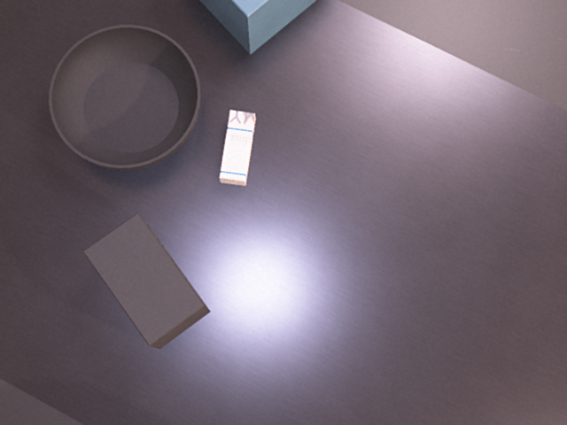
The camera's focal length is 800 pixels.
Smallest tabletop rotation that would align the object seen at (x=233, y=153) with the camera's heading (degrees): 5
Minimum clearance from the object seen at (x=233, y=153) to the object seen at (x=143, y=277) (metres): 0.06
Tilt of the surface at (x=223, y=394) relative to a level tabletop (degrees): 0
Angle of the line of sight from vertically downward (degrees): 12
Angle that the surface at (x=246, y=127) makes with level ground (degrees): 1
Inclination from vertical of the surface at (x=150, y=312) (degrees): 90
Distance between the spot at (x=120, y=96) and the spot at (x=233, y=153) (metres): 0.10
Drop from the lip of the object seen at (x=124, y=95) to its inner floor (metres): 0.03
